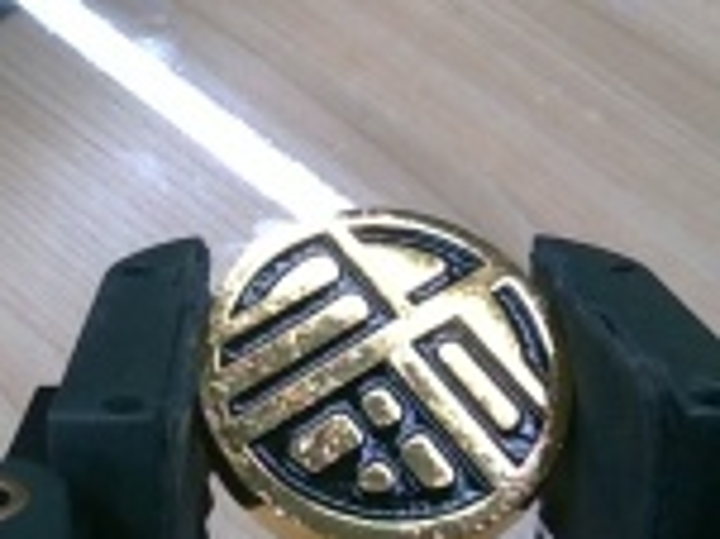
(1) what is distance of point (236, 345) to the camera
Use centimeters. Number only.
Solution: 9.5
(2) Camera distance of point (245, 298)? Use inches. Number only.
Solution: 3.9
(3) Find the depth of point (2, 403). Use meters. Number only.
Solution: 0.191
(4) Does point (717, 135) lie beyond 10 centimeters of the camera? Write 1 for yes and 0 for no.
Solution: 1
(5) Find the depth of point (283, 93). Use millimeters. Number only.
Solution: 243
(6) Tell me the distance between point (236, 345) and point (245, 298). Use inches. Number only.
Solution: 0.2
